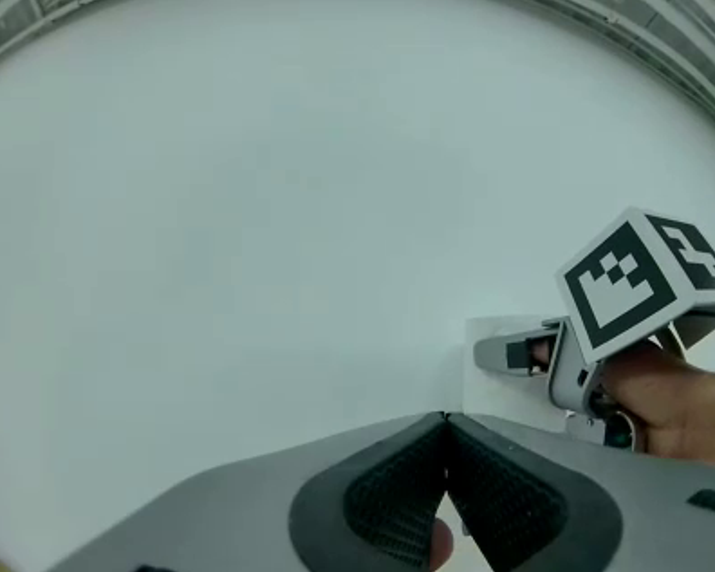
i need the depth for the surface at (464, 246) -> Approx. 358 millimeters
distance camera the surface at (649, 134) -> Approx. 473 millimeters
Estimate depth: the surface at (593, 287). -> Approx. 102 millimeters
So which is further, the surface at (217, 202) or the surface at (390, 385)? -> The surface at (217, 202)
